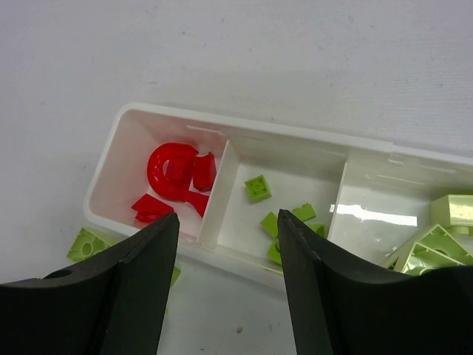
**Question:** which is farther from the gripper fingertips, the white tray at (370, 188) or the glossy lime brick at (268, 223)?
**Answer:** The white tray.

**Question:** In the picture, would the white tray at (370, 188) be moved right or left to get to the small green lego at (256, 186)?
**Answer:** Left.

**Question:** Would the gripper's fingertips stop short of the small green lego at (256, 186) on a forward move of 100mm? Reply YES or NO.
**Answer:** NO.

